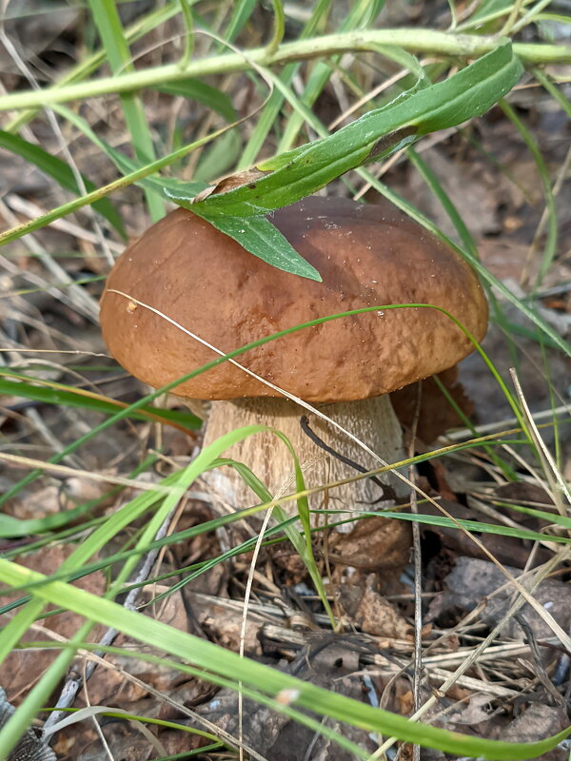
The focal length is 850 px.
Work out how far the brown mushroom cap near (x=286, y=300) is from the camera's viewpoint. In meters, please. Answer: The depth is 0.222 m.
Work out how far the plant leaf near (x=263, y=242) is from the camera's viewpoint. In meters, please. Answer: The depth is 0.218 m.
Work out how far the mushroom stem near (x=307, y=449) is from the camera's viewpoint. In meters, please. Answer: The depth is 0.271 m.
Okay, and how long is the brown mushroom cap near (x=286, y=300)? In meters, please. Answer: Around 0.102 m long.
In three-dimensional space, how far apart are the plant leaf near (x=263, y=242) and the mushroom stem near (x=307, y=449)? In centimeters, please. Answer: approx 8.0 cm
